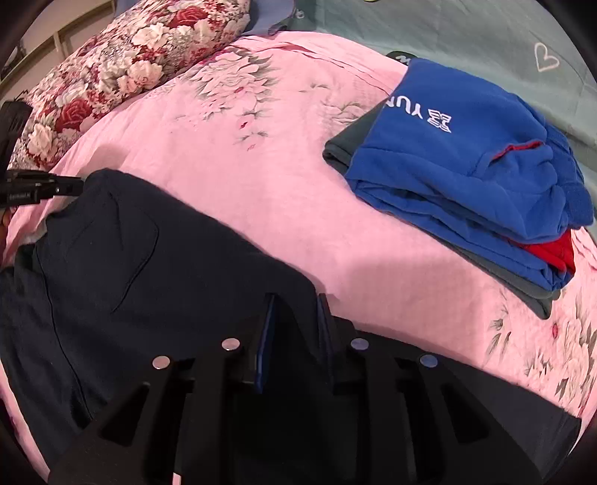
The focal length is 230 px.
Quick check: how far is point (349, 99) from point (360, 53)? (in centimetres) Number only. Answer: 13.1
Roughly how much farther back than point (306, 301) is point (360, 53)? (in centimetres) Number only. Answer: 12.5
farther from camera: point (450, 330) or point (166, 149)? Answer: point (166, 149)
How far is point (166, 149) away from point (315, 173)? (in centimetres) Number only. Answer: 15.5
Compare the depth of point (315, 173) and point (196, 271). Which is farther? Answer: point (315, 173)
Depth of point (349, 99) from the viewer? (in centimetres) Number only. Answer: 21.5
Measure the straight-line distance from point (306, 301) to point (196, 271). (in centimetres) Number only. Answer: 6.9
